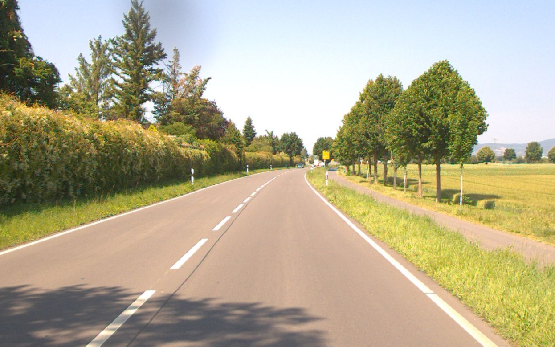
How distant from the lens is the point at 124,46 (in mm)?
68034

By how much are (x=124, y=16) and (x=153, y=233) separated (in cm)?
5834

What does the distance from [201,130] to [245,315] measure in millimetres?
64031

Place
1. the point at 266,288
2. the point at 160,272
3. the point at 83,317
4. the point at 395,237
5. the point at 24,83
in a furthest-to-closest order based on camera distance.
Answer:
the point at 24,83 → the point at 395,237 → the point at 160,272 → the point at 266,288 → the point at 83,317

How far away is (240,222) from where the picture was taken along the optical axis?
18.6 metres

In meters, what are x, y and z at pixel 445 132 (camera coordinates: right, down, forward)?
(10.21, -2.35, 43.54)

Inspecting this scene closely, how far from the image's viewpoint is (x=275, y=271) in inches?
406

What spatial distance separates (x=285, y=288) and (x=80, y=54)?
65595mm

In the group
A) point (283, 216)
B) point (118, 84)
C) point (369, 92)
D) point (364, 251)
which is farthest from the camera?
point (369, 92)

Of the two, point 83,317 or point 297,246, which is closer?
point 83,317

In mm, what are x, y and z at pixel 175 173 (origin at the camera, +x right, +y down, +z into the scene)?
(-6655, 31, 47152)

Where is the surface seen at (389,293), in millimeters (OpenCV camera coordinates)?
(1341, 1367, 8594)

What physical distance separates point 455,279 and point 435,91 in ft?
121

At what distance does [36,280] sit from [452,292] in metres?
5.33

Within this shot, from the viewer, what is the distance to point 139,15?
6986 cm

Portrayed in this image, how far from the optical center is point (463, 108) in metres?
39.6

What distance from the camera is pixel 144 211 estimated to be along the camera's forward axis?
2315 cm

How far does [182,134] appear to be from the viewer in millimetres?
61082

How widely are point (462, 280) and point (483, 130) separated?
3823 cm

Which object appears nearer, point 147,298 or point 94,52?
point 147,298

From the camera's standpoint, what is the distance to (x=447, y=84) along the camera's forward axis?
4465 cm

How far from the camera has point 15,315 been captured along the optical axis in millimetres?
7420

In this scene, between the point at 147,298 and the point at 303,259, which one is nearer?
the point at 147,298
